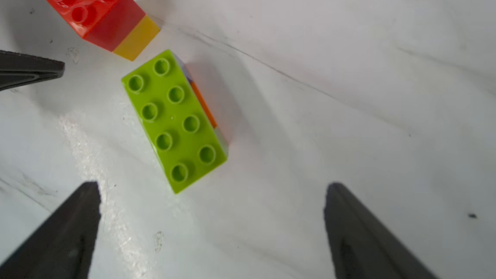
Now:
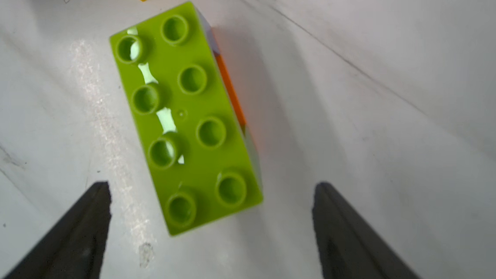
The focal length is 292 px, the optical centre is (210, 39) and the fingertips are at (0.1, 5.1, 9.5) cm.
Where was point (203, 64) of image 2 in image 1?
[181, 85]
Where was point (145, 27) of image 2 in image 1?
[142, 69]
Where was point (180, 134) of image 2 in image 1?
[172, 129]
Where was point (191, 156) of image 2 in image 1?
[181, 140]
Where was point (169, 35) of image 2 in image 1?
[158, 71]
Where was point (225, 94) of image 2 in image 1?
[196, 99]
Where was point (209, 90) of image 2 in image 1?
[187, 99]
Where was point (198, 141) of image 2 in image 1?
[183, 130]
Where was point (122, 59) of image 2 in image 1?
[132, 90]
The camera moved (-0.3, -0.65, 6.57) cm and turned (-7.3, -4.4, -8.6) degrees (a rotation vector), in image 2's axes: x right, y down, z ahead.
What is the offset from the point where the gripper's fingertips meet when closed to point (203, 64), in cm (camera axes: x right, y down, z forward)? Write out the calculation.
In image 1: (181, 85)
Lens distortion: small, but non-square pixels can throw off triangulation
Depth ≈ 9.5 cm
Right of the camera = (x − centre x) × depth / focal length = (203 − 210) × 9.5 / 292 = -0.2 cm
Down from the camera = (y − centre y) × depth / focal length = (64 − 39) × 9.5 / 292 = 0.8 cm
From the fingertips = (right, down, depth) − fingertips = (-0.2, 0.8, 9.5) − (0.1, 5.1, 9.5) = (-0.3, -4.3, 0.0) cm
Is that point where the fingertips would close? no
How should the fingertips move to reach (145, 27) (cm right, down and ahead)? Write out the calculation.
In image 1: (142, 69)
Lens distortion: small
Corrected for the turn = (142, 69) rotated by (7.3, 4.4, 8.6) degrees = (165, 23)
Shift in x = 165 − 145 = 20 px
Pixels from centre = 165 − 210 = -45 px
Depth = (focal length × move right − pixels from centre × move ahead) / shift = (292 × (-0.3) − (-45) × 6.57) / 20 = (-87.6 − (-295.65)) / 20 = 208.05 / 20 = 10.4 cm
Right of the camera = (x − centre x) × depth / focal length = (145 − 210) × 10.4 / 292 = -2.3 cm
Down from the camera = (y − centre y) × depth / focal length = (27 − 39) × 10.4 / 292 = -0.4 cm
From the fingertips = (right, down, depth) − fingertips = (-2.3, -0.4, 10.4) − (0.1, 5.1, 9.5) = (-2.4, -5.5, 0.9) cm
Is that point where the fingertips would close? no
